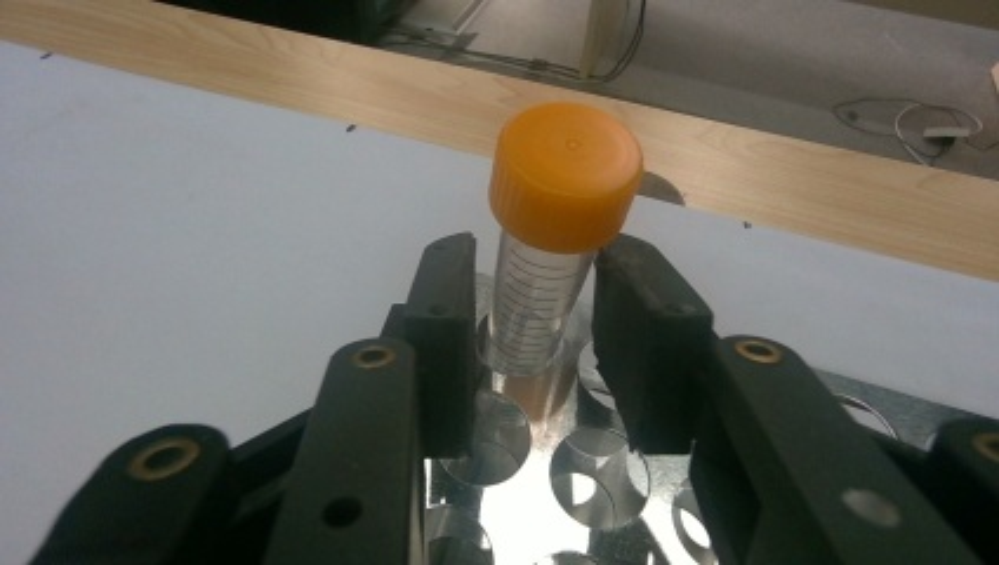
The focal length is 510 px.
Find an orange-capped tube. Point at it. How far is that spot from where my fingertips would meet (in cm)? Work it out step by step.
Where the fingertips would meet: at (539, 312), depth ≈ 11.2 cm
Orange-capped tube: at (566, 165), depth ≈ 6.8 cm
Forward = object depth − fingertip depth = 6.8 − 11.2 = -4.4 cm
Right of the fingertips ≈ 0.0 cm
Down from the fingertips ≈ -2.2 cm
Distance = √(forward² + right² + down²) = √((-4.4)² + 0.0² + (-2.2)²) = 4.9 cm
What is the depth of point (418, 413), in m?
0.065
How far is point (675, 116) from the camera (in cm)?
31.4
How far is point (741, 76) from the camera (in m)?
1.545
